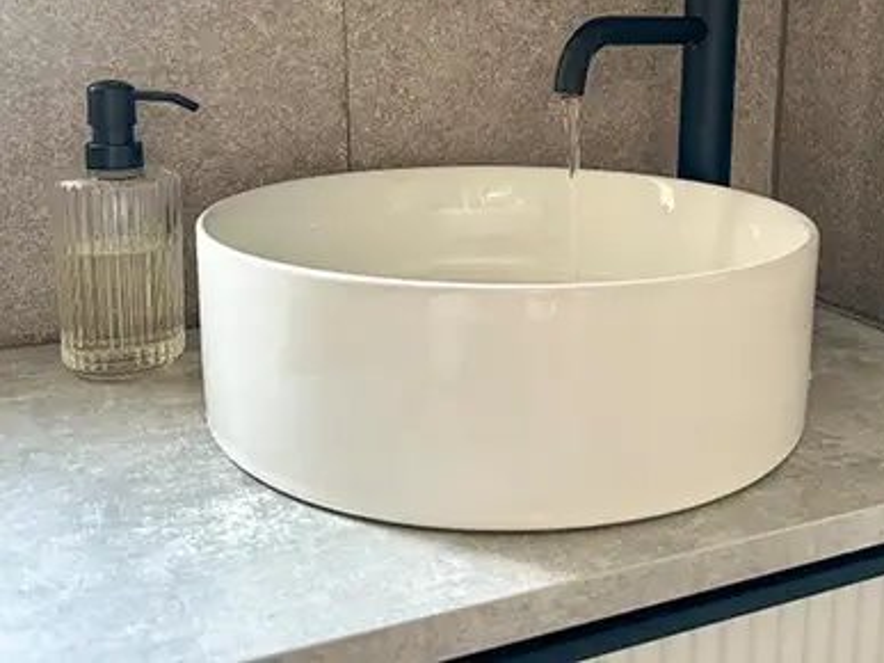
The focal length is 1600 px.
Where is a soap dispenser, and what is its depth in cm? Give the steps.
Location: (119, 245)
Edges: (119, 81), (119, 376)
Size in pixels = 376 - 81 = 295 px
Physical size: about 19.2 cm
Distance = focal length * physical size / size in pixels = 1600 * 19.2 / 295 = 104.1 cm
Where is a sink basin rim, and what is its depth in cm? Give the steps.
Location: (503, 284)
Edges: (197, 234), (818, 238)
Size in pixels = sqrt((818 - 197)^2 + (238 - 234)^2) = 621 px
Physical size: about 36.1 cm
Distance = focal length * physical size / size in pixels = 1600 * 36.1 / 621 = 93.0 cm
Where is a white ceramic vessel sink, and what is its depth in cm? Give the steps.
Location: (503, 341)
Edges: (206, 337), (809, 346)
Size in pixels = sqrt((809 - 206)^2 + (346 - 337)^2) = 603 px
Physical size: about 31.8 cm
Distance = focal length * physical size / size in pixels = 1600 * 31.8 / 603 = 84.4 cm
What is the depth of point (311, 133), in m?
1.138
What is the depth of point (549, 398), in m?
0.818
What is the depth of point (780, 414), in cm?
89.0
